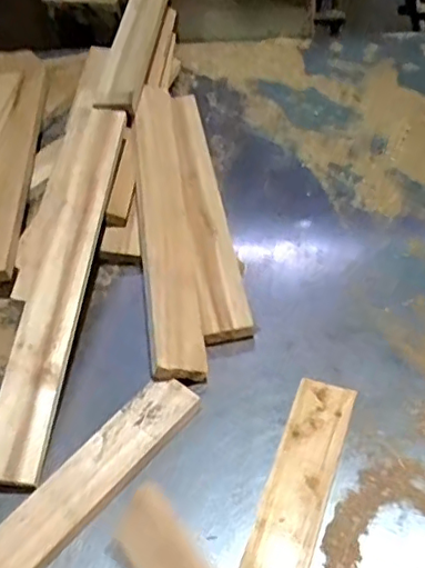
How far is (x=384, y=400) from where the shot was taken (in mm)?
672

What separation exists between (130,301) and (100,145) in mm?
218

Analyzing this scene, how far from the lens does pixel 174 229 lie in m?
0.83

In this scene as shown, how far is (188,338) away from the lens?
72.2 cm

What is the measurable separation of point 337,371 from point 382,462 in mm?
121

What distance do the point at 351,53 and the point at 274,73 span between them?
0.507 feet

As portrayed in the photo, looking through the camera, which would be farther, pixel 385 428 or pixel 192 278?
pixel 192 278

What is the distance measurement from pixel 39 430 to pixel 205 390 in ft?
0.60

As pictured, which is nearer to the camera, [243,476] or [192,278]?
[243,476]

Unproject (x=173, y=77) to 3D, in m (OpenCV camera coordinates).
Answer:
(-0.069, -0.364, 1.129)

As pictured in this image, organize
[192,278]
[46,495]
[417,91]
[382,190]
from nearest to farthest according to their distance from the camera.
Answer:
[46,495]
[192,278]
[382,190]
[417,91]

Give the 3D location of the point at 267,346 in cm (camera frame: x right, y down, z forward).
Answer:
(6.6, 7.4, 73.5)

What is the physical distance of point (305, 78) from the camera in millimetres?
1143

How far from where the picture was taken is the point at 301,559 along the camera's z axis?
0.55 meters

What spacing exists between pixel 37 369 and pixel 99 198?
0.24 meters

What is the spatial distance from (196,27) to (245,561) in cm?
103.7

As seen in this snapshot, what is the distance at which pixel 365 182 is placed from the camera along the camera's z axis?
0.93 metres

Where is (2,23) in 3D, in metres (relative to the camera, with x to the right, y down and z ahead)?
(-0.529, -0.652, 1.616)

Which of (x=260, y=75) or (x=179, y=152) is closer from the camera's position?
(x=179, y=152)

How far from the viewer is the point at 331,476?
59.5 centimetres

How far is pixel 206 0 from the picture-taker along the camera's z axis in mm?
1208

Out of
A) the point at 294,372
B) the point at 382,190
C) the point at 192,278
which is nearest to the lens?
the point at 294,372

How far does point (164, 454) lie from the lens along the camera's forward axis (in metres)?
0.64
